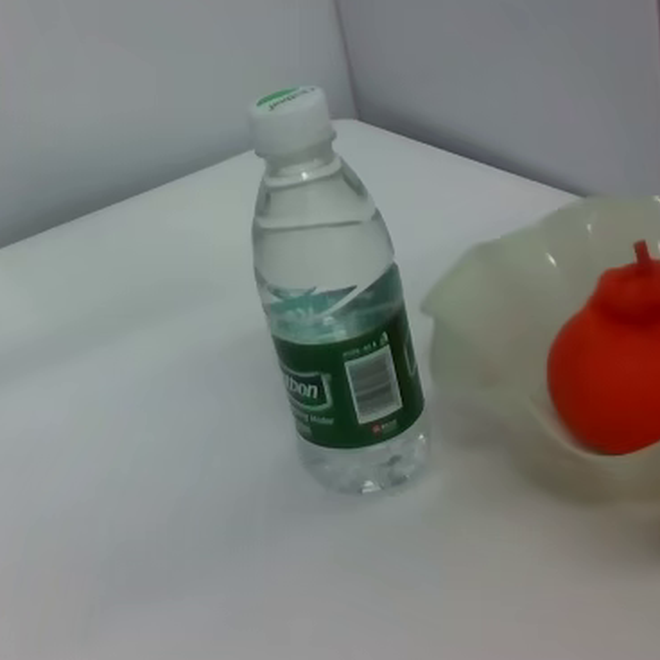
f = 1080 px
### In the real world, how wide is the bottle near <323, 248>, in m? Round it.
0.06

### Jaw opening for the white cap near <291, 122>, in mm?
31

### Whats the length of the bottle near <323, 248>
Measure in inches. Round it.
7

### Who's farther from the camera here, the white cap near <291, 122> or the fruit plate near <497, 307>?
fruit plate

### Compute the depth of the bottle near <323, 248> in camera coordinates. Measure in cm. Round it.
44

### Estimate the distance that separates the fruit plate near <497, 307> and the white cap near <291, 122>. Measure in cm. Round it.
17

